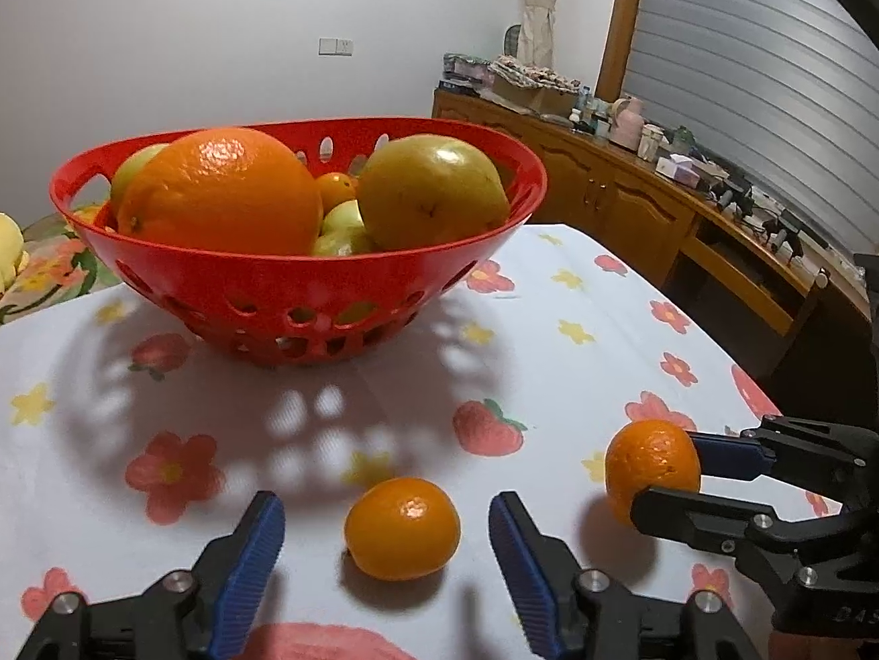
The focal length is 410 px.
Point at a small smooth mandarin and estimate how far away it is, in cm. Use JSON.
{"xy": [402, 529], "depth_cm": 12.1}
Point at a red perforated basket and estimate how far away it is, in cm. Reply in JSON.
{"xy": [260, 296], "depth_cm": 12.1}
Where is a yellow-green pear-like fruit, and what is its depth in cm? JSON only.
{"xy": [435, 192], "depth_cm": 13.9}
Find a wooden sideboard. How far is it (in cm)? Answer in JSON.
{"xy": [629, 182], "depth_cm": 111.4}
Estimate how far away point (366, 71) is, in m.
1.60
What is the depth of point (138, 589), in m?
0.12
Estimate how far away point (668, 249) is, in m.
1.07
